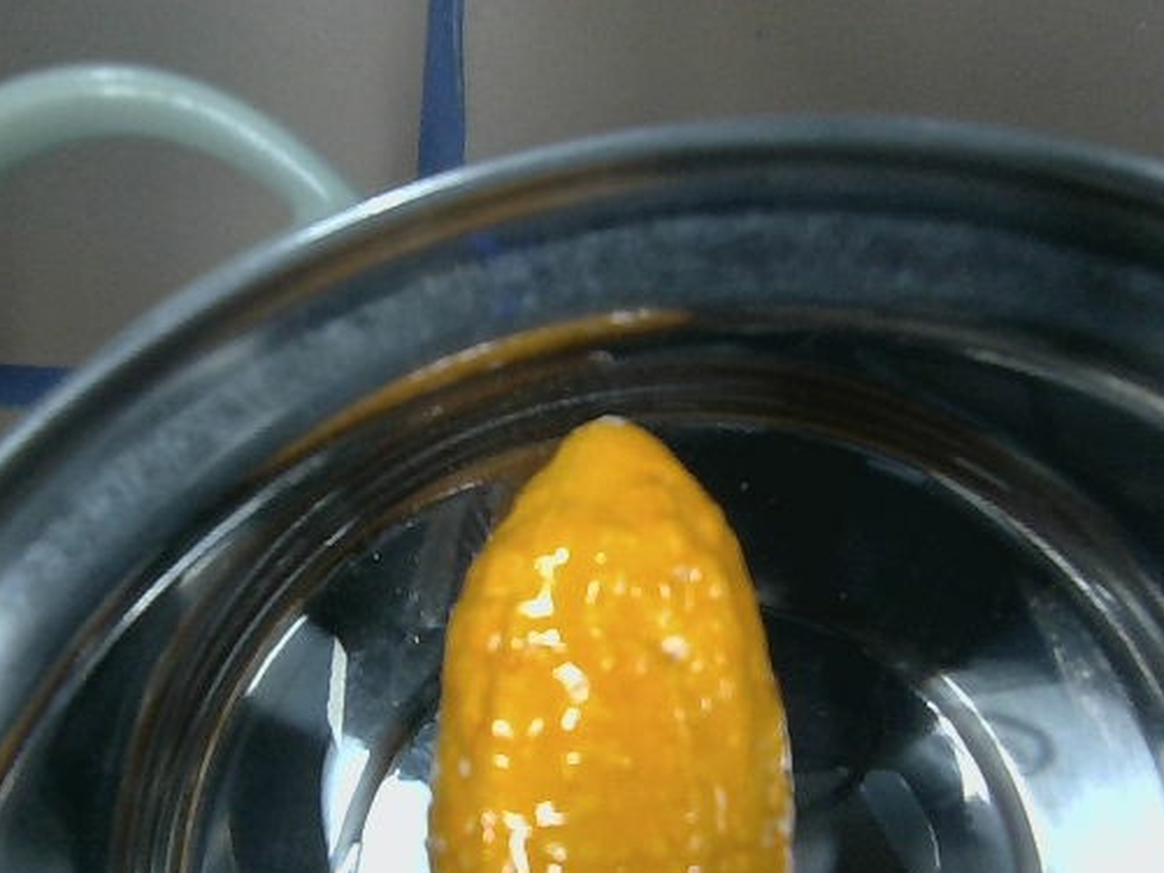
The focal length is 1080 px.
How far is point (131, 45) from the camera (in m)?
0.247
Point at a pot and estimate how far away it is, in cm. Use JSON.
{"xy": [103, 760], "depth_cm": 16.9}
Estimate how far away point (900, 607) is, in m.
0.210
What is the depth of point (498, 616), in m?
0.124
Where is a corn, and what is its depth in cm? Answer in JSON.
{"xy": [614, 783], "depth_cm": 11.7}
